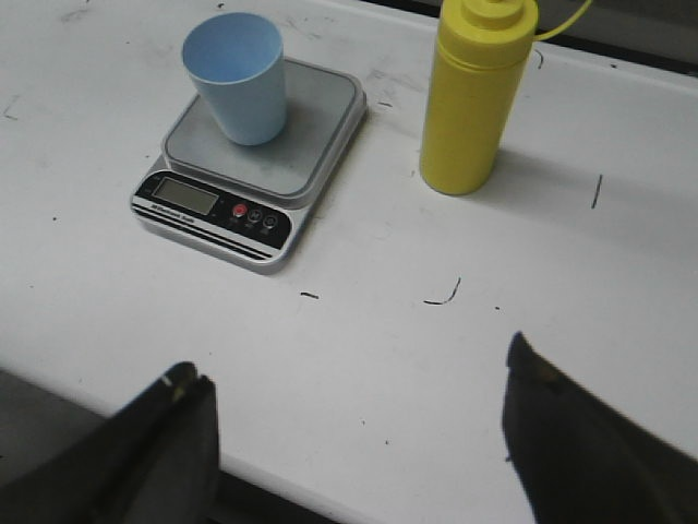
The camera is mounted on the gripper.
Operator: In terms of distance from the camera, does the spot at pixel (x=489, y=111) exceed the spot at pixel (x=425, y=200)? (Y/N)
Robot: N.
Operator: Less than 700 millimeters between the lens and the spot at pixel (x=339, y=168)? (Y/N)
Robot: Y.
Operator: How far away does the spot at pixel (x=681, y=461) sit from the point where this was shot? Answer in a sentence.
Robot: It's 73 millimeters away.
